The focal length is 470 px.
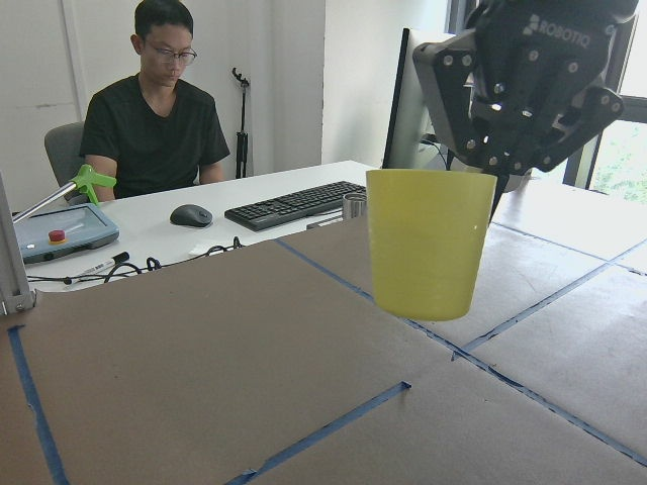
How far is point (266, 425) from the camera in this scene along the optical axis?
0.428m

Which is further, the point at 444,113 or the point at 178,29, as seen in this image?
the point at 178,29

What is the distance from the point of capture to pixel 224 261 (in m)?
0.744

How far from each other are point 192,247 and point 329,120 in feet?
5.008

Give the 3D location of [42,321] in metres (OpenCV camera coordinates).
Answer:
(-0.342, 0.093, 0.571)

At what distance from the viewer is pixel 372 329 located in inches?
22.56

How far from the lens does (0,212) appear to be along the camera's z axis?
0.528 metres

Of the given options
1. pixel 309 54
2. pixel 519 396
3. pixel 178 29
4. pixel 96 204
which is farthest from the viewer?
pixel 309 54

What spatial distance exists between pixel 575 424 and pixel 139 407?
0.410m

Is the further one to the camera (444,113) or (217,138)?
(217,138)

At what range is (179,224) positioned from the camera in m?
1.141

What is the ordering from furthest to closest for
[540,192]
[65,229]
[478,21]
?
1. [540,192]
2. [65,229]
3. [478,21]

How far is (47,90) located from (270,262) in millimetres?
2070

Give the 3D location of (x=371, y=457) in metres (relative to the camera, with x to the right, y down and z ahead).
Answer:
(0.040, 0.179, 0.398)

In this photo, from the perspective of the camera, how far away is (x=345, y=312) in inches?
23.97

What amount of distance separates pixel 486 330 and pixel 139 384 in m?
0.401

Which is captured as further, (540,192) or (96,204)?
(96,204)

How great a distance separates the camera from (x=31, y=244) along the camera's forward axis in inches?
37.50

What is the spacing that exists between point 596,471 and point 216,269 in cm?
53.2

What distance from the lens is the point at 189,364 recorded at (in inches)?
19.96

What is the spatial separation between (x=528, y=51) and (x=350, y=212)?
72.6 cm

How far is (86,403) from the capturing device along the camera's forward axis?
1.469ft

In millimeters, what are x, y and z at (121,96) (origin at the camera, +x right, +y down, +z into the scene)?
(-671, -495, 1561)
